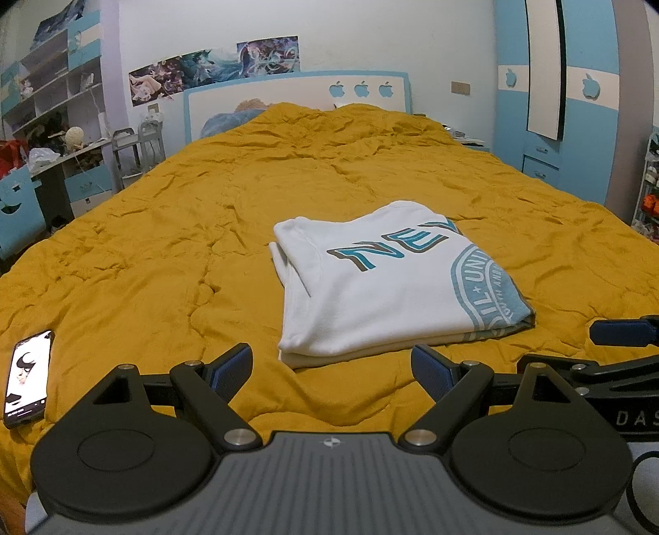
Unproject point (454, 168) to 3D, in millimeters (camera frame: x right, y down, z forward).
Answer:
(391, -333, 862)

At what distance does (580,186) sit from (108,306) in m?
2.186

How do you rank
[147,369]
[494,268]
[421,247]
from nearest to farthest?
[147,369] < [494,268] < [421,247]

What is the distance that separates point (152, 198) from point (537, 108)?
2330mm

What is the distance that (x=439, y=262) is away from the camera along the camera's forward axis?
12.76 inches

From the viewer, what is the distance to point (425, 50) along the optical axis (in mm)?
1765

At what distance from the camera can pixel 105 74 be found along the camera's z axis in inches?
52.35

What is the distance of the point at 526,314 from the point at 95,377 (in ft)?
1.369

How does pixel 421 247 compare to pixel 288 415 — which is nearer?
pixel 288 415

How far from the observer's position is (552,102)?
4.462 feet

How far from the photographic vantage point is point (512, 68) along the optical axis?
5.419 feet

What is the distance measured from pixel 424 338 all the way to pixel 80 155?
2322 millimetres

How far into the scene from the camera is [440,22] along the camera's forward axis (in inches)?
64.24

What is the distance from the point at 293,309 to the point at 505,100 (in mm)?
2598

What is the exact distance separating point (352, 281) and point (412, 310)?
68 millimetres

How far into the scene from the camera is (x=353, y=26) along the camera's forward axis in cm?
163.8

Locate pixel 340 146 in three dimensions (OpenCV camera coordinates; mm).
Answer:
(45, -576, 1283)

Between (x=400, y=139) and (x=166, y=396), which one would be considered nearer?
(x=166, y=396)

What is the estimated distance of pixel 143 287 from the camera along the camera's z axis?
367mm

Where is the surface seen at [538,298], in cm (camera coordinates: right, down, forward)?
(23.8, 2.6, 28.9)

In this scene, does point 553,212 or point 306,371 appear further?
point 553,212

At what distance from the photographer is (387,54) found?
1777 mm

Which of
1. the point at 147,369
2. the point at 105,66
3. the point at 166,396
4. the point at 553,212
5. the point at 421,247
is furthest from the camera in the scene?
the point at 105,66
